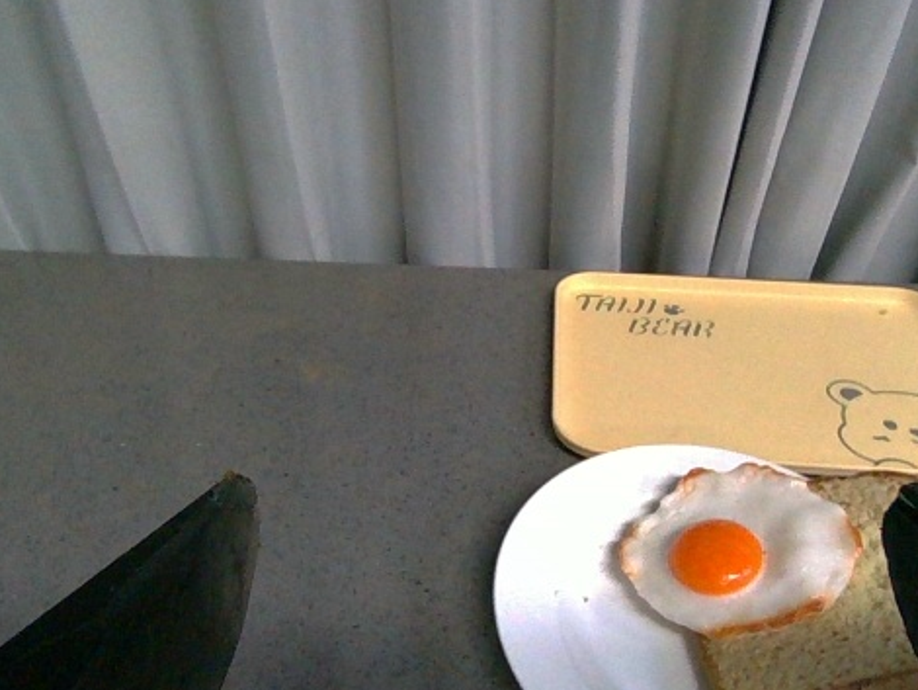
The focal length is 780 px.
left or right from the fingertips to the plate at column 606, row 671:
right
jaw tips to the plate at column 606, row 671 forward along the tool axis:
150 mm
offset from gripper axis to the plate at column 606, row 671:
right: 41 mm, down: 233 mm
